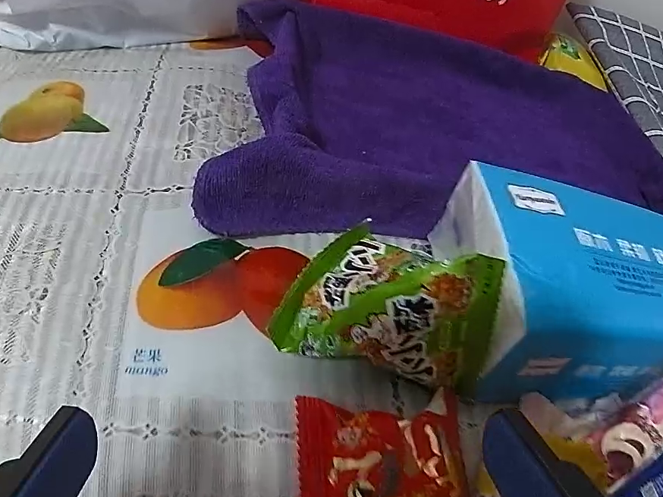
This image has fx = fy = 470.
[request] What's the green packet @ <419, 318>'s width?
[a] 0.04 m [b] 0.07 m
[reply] a
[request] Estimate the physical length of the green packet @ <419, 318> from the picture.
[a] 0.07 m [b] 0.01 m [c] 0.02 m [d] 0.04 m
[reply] a
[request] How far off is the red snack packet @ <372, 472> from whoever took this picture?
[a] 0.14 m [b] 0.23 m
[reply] a
